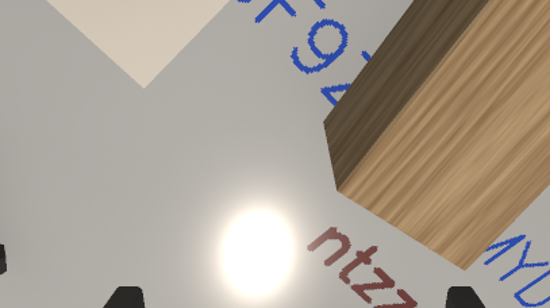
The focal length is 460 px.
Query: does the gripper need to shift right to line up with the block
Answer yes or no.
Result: Yes.
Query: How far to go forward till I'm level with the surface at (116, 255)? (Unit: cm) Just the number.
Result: 4.7
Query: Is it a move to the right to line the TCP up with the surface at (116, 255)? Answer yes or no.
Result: No.
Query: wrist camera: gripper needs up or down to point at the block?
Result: up
